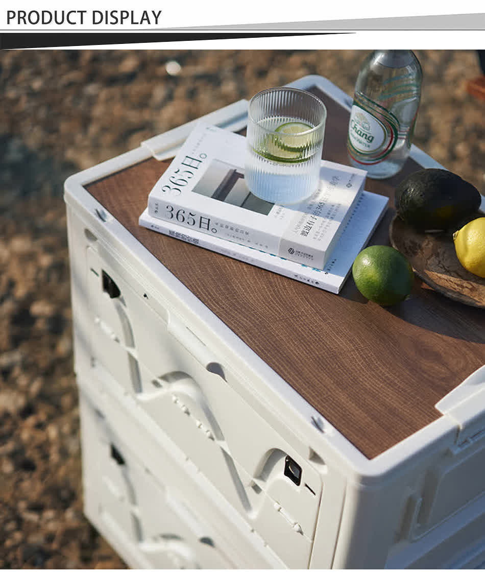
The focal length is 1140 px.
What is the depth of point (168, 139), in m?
1.067
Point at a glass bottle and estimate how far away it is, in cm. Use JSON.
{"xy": [385, 112], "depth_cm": 97.5}
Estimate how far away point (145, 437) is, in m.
1.109
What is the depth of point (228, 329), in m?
0.906
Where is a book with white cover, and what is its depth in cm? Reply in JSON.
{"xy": [284, 266], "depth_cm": 94.3}
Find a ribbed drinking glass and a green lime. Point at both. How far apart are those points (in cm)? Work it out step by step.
Ribbed drinking glass: at (284, 145), depth ~ 94.2 cm
Green lime: at (382, 275), depth ~ 89.8 cm
Offset in the image plane ~ 13.2 cm
Depth offset = 94.2 - 89.8 = 4.4 cm
Total distance = sqrt(offset in the image plane**2 + depth offset**2) = sqrt(13.2**2 + 4.4**2) = 13.9 cm
